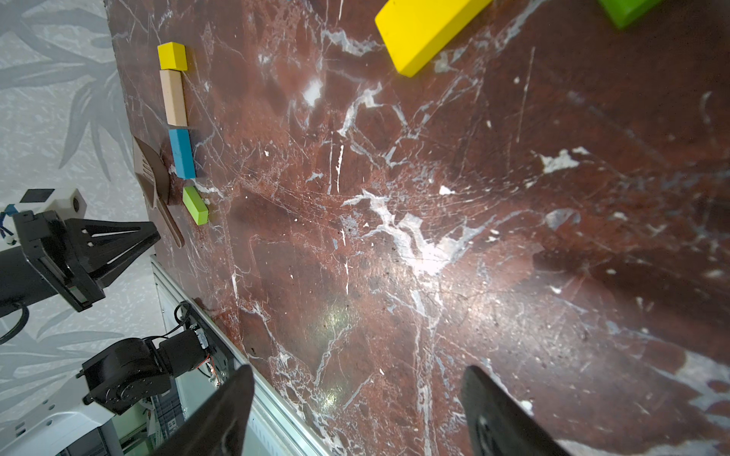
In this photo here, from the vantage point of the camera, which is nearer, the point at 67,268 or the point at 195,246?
the point at 67,268

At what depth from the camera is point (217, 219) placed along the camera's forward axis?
0.343 m

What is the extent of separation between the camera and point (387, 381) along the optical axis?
20.5cm

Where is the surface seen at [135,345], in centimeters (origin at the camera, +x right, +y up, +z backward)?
(-34.7, -17.0, -40.1)

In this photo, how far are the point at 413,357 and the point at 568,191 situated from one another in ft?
0.441

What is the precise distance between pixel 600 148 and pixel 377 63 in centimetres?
11.6

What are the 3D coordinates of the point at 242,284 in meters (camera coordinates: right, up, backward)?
(-0.150, -0.068, -0.338)

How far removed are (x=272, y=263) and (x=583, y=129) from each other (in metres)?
0.264

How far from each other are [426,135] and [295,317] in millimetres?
214

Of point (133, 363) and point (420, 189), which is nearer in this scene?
point (420, 189)

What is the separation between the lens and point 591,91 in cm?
9.9

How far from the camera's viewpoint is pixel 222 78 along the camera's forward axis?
26.1 cm

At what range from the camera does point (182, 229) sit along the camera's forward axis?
445 millimetres

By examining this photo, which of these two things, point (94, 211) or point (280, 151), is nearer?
point (280, 151)

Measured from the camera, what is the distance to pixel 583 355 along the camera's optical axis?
0.390ft

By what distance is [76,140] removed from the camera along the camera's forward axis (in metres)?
0.506

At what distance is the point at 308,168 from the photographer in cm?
21.0

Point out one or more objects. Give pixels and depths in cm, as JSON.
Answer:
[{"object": "yellow block", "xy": [427, 31], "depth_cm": 11.8}]
